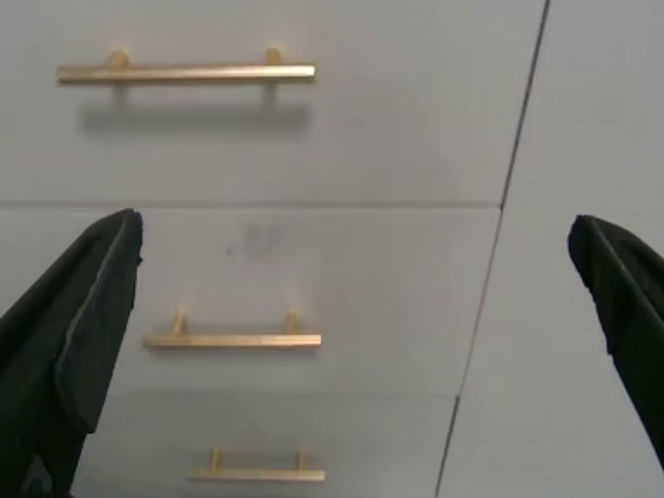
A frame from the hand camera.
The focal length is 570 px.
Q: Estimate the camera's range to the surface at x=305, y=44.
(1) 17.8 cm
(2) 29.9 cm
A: 2
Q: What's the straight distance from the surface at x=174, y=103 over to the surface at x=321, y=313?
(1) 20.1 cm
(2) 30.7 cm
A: 1
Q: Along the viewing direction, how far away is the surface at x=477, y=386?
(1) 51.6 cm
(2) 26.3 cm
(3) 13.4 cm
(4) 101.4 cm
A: 1
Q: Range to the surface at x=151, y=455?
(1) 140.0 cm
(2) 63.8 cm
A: 2
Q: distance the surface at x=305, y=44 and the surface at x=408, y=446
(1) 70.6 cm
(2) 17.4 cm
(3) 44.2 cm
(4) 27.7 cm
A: 3
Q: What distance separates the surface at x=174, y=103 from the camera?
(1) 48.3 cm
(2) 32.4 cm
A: 2
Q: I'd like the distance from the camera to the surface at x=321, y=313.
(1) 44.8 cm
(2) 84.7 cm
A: 1
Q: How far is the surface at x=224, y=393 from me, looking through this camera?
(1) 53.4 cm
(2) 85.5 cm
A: 1
